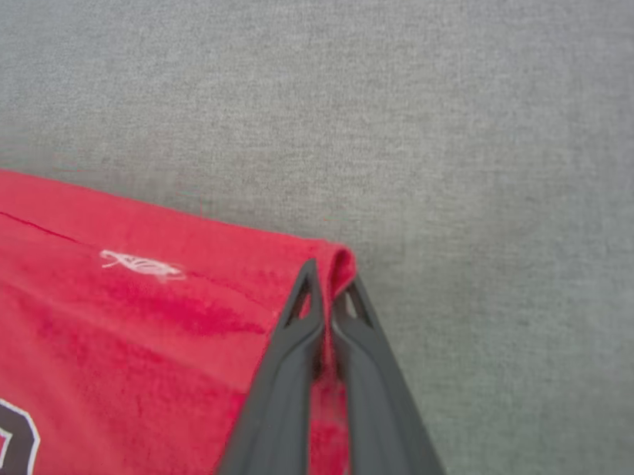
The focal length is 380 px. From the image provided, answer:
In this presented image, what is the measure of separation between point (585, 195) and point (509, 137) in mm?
37

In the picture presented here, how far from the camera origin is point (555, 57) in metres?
0.163

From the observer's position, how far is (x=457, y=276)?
0.147 m

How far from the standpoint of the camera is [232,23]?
209 millimetres

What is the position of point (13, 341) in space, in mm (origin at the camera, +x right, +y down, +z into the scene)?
(-149, 51, 181)

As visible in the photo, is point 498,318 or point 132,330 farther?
point 132,330

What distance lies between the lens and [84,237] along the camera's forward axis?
0.178m

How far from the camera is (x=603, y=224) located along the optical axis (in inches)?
5.56

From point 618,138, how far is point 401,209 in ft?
0.297

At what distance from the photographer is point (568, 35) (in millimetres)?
165

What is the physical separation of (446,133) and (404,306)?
0.252 feet

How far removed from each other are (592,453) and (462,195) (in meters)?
0.105

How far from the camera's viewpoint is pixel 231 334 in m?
0.153

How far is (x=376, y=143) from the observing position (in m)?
0.168

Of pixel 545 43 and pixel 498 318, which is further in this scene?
pixel 545 43

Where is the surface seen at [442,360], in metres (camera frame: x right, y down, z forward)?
(0.048, 0.047, 0.142)

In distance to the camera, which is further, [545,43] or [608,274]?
[545,43]

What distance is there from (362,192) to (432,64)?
7.0cm

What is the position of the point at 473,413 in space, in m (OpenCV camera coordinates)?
(0.058, 0.065, 0.136)

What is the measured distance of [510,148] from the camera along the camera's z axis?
15.6 cm

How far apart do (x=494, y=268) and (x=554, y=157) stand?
0.172 ft
